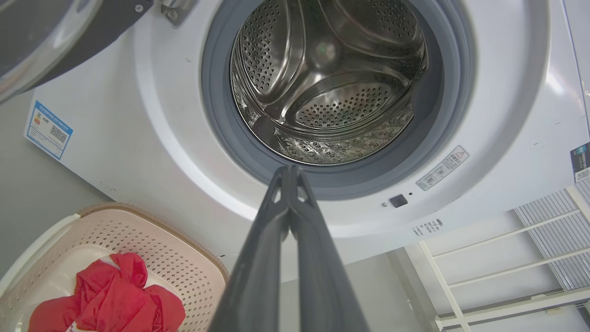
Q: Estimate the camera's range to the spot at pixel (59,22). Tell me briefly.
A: About 0.176 m from the camera.
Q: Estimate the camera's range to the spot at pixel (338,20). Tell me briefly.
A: About 0.559 m from the camera.
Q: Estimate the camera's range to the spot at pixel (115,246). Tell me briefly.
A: About 0.415 m from the camera.
